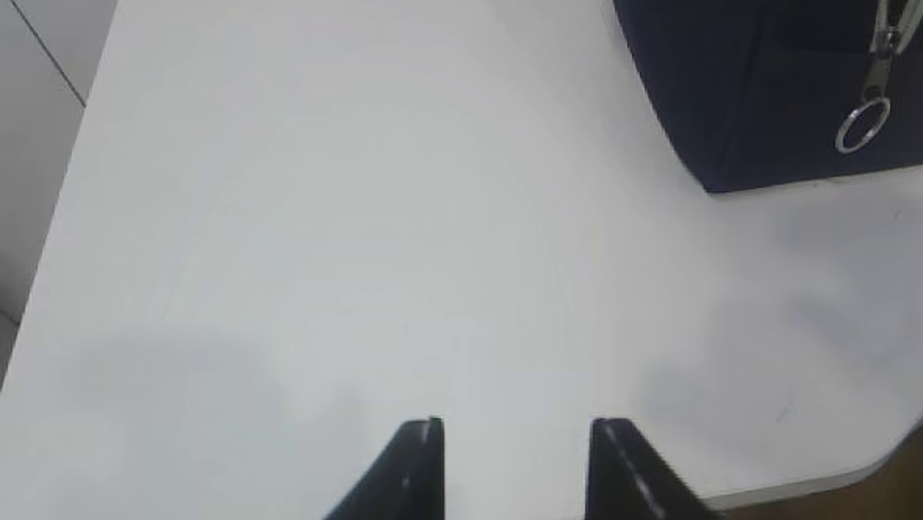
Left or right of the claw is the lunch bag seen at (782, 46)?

Hmm, right.

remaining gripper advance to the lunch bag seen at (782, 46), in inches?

Roughly 9.8in.

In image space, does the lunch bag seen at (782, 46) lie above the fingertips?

Yes.

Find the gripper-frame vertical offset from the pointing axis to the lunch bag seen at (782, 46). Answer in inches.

It's 1.7in up.

